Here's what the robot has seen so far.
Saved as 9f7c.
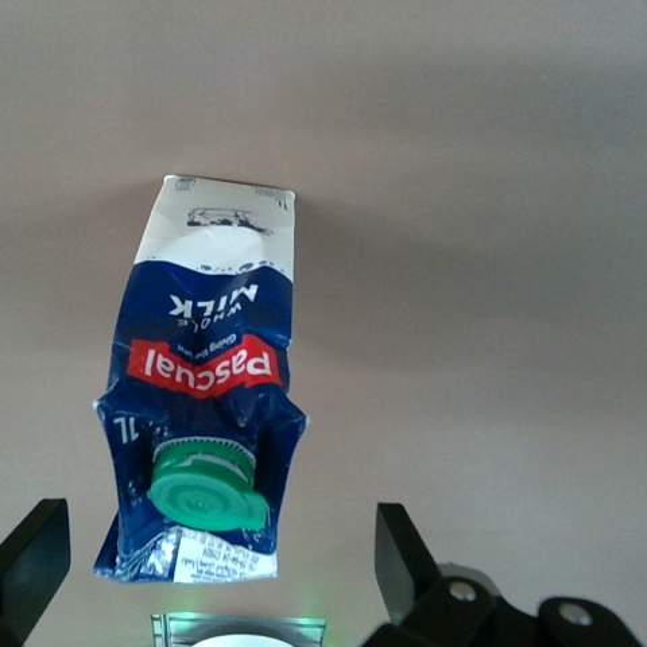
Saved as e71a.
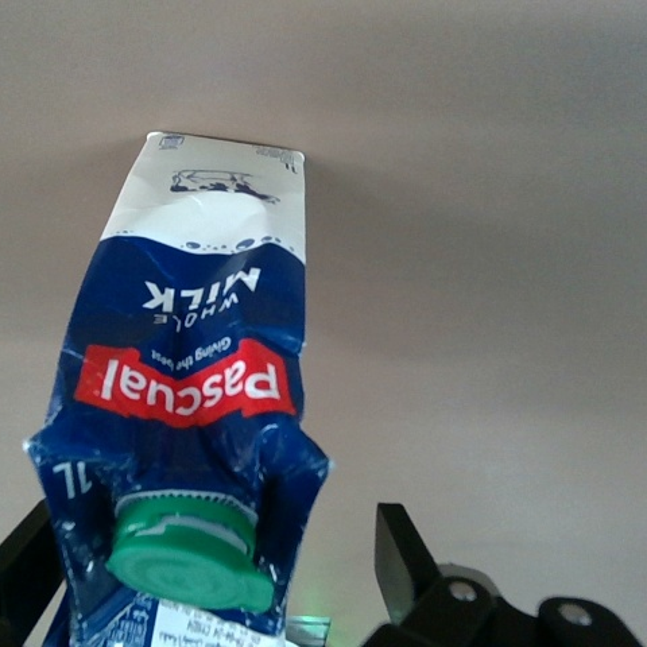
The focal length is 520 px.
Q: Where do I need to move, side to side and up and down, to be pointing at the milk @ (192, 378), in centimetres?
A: 0.6 cm to the left / 5.1 cm up
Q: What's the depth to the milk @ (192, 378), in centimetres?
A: ~12.6 cm
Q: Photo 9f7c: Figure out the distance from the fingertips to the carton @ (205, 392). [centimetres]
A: ~3.9 cm
